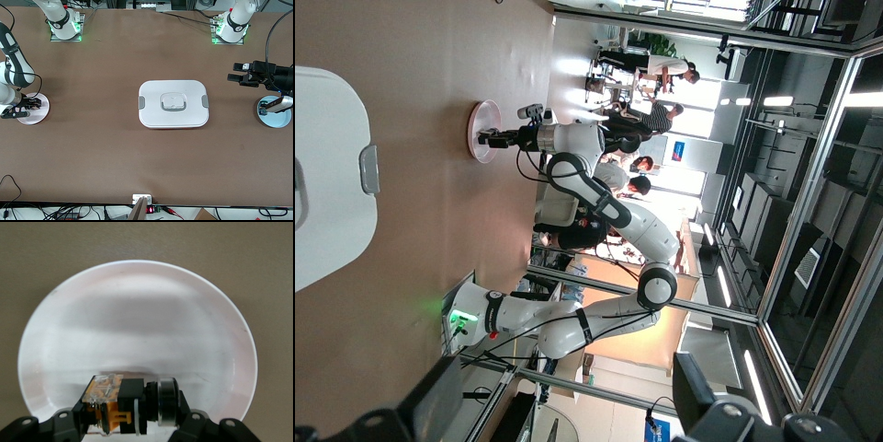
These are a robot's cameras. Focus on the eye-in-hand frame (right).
1. Compute the lateral displacement of the box near (327, 175) from the center of the fingertips. Answer in millimetres.
Left: 293mm
2. Work out whether, in its camera frame, the gripper shifts up or down to point straight at the box near (327, 175).
Up
3. how far do the fingers have to go forward to get to the box near (327, 175)
Answer in millimetres.
Approximately 249mm
